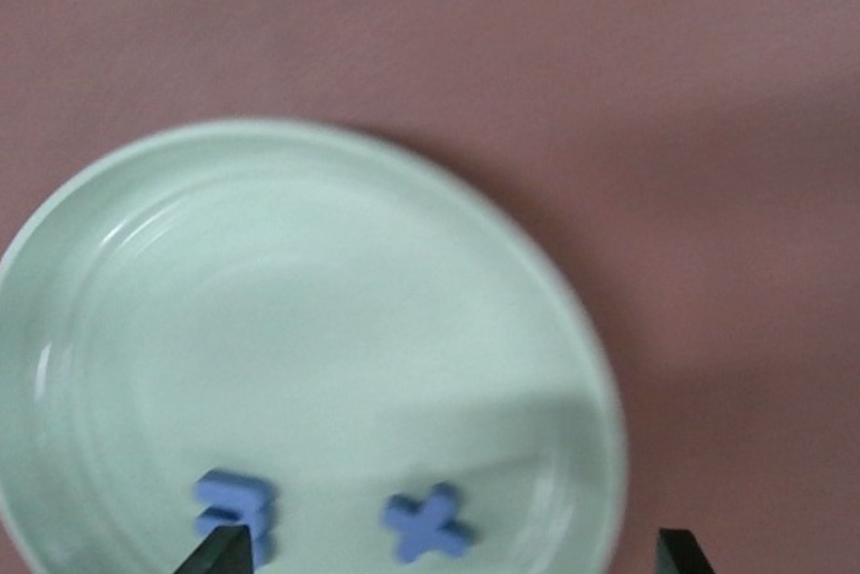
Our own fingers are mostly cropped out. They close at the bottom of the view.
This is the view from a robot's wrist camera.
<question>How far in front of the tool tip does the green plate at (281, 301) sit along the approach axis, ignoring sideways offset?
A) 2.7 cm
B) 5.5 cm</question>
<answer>B</answer>
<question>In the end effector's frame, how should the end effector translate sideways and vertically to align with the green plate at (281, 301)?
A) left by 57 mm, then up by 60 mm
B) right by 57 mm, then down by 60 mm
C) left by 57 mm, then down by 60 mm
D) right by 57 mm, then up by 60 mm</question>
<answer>A</answer>
